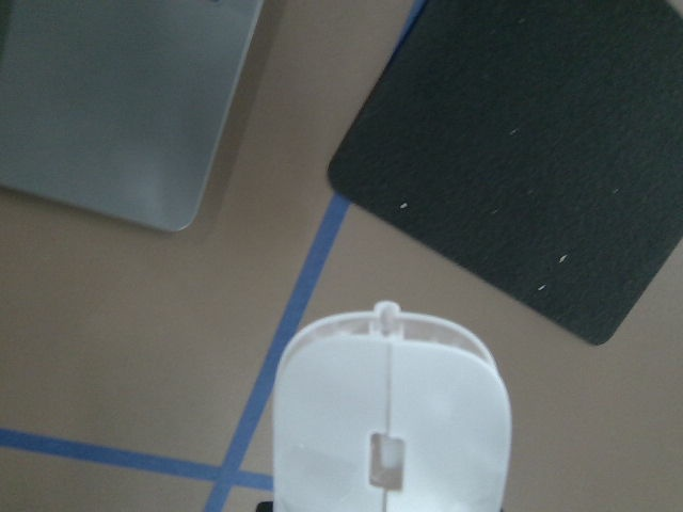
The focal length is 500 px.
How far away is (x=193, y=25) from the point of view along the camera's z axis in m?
0.198

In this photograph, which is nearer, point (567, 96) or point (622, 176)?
point (567, 96)

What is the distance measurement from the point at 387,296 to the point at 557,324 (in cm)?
11.0

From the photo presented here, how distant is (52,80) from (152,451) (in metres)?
0.188

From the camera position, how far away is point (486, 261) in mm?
271

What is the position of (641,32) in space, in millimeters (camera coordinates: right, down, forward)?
(150, -113, 246)

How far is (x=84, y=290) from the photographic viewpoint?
0.231m

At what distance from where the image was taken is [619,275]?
0.293 metres

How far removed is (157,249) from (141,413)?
9.0cm

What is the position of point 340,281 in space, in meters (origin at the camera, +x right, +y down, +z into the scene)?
(0.000, 0.012, 0.257)

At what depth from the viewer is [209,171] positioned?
0.725 ft

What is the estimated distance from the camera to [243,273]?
0.245 m

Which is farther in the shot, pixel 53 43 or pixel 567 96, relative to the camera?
pixel 567 96

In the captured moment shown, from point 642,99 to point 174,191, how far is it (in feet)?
0.792

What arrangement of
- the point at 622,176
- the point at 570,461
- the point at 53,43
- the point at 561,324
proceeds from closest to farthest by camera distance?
the point at 53,43 < the point at 622,176 < the point at 561,324 < the point at 570,461

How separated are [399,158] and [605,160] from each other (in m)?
0.115

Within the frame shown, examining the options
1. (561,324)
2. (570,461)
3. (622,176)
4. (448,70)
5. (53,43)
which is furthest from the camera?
(570,461)

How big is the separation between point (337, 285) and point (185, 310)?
0.077 meters

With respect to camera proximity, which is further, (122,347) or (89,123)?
(122,347)

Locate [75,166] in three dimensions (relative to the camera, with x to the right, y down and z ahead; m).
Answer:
(-0.113, -0.039, 0.211)

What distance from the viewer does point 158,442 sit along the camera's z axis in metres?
0.263

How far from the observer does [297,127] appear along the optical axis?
228 millimetres

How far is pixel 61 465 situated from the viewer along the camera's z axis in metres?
0.255
